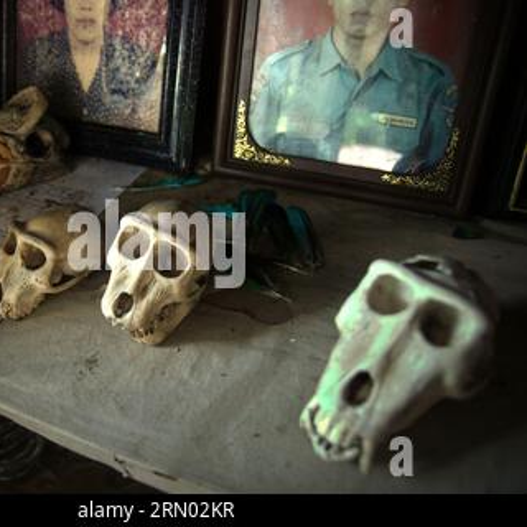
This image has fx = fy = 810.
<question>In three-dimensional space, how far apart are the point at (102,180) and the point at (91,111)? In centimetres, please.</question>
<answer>I get 6.4 cm.</answer>
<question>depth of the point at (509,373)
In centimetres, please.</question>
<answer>53.4 cm from the camera.</answer>
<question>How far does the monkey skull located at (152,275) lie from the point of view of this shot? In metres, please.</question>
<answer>About 0.551 m from the camera.</answer>
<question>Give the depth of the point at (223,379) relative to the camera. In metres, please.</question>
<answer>The camera is 0.543 m from the point at (223,379).</answer>
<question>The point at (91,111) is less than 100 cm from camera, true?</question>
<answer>yes</answer>
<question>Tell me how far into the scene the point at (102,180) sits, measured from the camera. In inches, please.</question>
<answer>Around 28.7 in.</answer>
